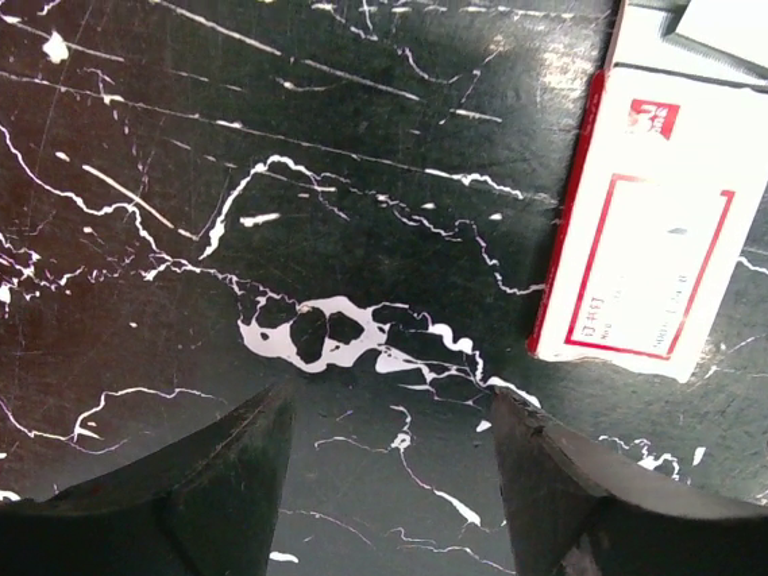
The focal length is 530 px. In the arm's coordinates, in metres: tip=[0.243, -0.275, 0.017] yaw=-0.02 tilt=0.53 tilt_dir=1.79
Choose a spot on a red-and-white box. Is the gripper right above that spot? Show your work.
Red-and-white box: pixel (684, 127)
Going straight down, the gripper lands at: (394, 385)
Error right in the image ≈ 0.063 m
Error up in the image ≈ 0.072 m
Image right, in the arm's axes = (cos(yaw), sin(yaw)) = (cos(-0.02), sin(-0.02)) = (1.000, -0.020)
Image up, in the arm's axes = (-sin(yaw), cos(yaw)) = (0.020, 1.000)
Move = error right × image right + error up × image up = 0.063 × (1.000, -0.020) + 0.072 × (0.020, 1.000) = (0.064, 0.071) m
Target = tip + move = (0.243, -0.275) + (0.064, 0.071) = (0.307, -0.204) m
Distance to move = √(0.064² + 0.071²) = 0.096 m
Lined up (within 0.02 m)? 0.096 ≥ 0.02, so no
